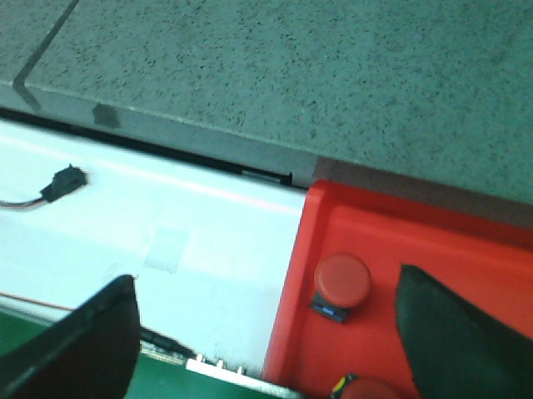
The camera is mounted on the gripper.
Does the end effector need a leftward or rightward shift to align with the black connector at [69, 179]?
left

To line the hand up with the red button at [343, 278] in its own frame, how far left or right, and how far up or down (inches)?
right by 2.0, then down by 3.3

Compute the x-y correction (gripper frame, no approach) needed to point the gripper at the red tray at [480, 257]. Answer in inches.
right by 7.2, then down by 4.3

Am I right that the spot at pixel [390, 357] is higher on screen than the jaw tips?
no

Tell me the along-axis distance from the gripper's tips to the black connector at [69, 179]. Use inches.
10.7

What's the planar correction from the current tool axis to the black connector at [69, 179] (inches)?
left by 7.5, then down by 2.2

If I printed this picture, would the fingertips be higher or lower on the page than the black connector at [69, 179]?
lower

